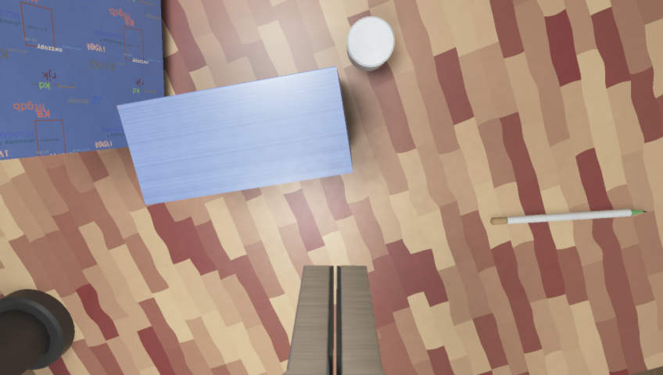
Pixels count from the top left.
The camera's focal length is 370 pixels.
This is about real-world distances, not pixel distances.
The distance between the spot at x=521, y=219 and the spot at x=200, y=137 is 30.4 cm.
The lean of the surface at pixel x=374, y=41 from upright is 90°.
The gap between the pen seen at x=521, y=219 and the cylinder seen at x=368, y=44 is 18.4 cm.
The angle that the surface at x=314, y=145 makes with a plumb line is 90°.
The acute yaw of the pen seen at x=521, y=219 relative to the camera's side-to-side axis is 5°.
